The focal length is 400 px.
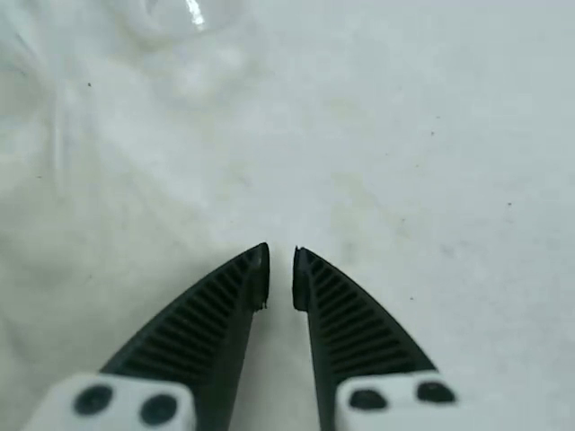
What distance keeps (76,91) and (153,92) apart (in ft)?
0.10

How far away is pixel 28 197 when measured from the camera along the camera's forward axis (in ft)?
0.50

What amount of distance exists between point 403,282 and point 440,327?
21 mm

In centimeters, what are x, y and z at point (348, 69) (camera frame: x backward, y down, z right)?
(-15.7, -5.7, 2.0)

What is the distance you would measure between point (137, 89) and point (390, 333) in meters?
0.13

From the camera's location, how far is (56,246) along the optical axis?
5.99 inches

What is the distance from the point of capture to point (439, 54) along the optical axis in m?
0.16

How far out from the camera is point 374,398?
0.253 ft

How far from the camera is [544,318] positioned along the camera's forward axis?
14.9 centimetres

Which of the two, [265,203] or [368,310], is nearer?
[368,310]

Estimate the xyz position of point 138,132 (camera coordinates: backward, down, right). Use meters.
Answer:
(-0.158, -0.032, -0.061)

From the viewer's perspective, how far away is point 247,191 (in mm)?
156

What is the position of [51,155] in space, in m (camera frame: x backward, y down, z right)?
(-0.154, -0.023, -0.093)

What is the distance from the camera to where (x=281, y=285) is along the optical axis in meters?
0.15

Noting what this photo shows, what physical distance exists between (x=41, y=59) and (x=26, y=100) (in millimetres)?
17

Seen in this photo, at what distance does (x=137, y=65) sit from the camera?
0.526ft

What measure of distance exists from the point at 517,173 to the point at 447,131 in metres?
0.03

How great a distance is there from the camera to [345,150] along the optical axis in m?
0.15

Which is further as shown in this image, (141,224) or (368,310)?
(141,224)

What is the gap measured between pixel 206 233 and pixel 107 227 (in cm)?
3.7
